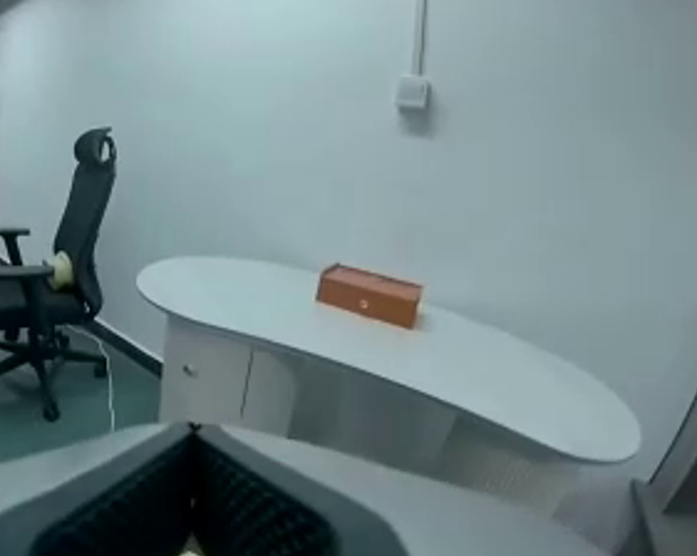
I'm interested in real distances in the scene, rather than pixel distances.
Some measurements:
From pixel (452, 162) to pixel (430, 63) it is 293 millimeters.
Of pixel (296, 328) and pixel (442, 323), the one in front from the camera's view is pixel (296, 328).
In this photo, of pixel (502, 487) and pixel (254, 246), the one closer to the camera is pixel (502, 487).
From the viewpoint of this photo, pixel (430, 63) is 1041 millimeters away.
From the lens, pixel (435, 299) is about 1180 millimeters away.
